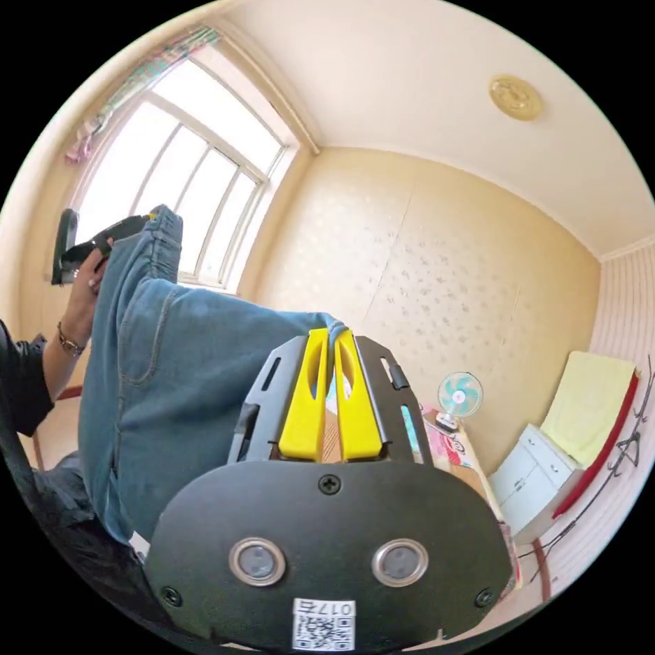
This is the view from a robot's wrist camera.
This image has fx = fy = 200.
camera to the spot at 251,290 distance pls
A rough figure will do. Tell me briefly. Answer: 9 ft.
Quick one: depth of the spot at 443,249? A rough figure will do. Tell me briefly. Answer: Depth: 6 ft.
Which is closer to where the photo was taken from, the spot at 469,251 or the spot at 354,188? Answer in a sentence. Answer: It's the spot at 469,251.
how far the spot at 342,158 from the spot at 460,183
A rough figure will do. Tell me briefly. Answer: About 6 ft, straight-line.
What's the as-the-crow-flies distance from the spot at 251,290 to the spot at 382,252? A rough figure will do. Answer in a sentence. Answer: It's about 6 ft.
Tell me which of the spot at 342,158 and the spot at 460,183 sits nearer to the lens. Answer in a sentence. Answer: It looks like the spot at 460,183 is nearer.
